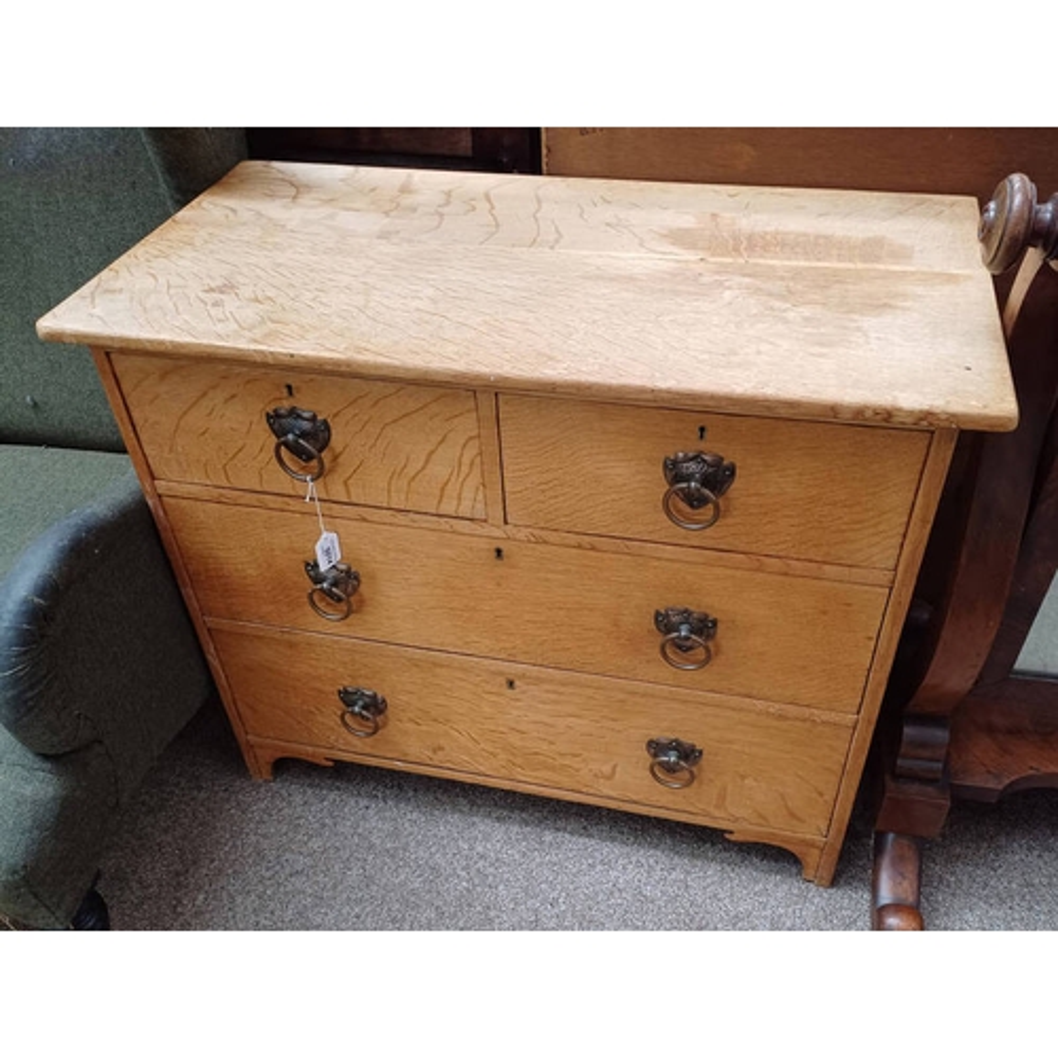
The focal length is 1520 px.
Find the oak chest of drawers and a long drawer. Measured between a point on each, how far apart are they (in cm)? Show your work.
Oak chest of drawers: at (555, 468), depth ≈ 166.9 cm
Long drawer: at (540, 606), depth ≈ 180.4 cm
Offset across the image ≈ 15.9 cm
Depth offset = 180.4 − 166.9 = 13.5 cm
Straight-line distance = √(offset across the image² + depth offset²) = √(15.9² + 13.5²) = 20.9 cm
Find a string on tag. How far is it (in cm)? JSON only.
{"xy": [324, 536], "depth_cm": 180.0}
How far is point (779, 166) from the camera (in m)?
1.920
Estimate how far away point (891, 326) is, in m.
1.607
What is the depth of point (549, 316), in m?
1.657
